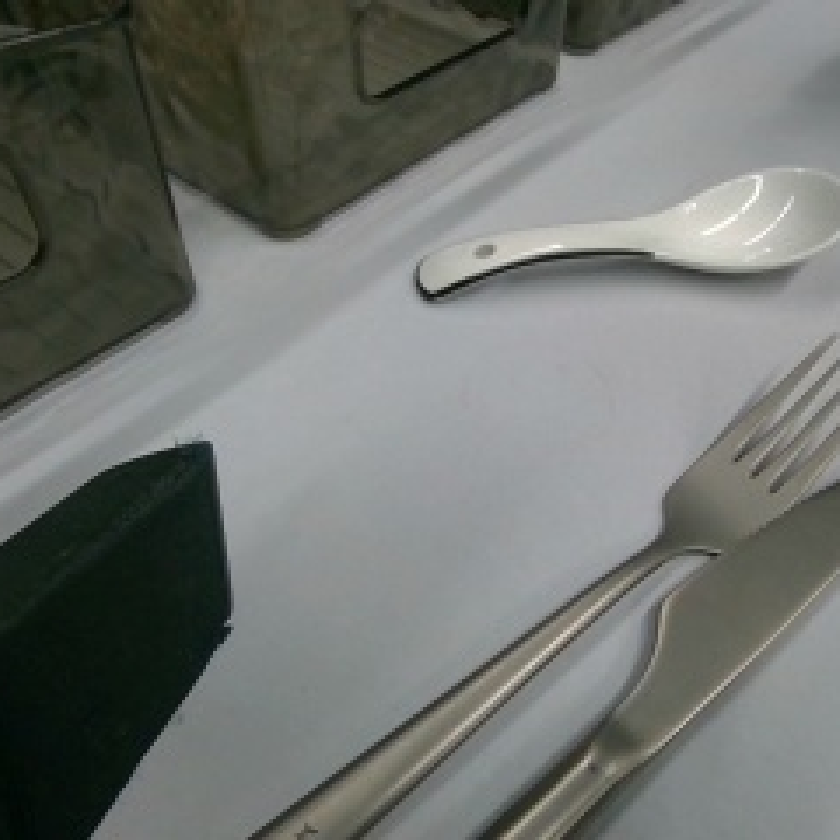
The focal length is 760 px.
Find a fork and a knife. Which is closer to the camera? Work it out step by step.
Fork: at (747, 481), depth ≈ 18.4 cm
Knife: at (726, 614), depth ≈ 15.9 cm
Comparison: 15.9 < 18.4
Closer: knife
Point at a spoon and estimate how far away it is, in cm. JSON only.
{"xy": [761, 218], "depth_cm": 24.1}
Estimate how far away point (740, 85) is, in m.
0.331
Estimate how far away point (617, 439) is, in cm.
19.1
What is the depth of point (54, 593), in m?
0.062
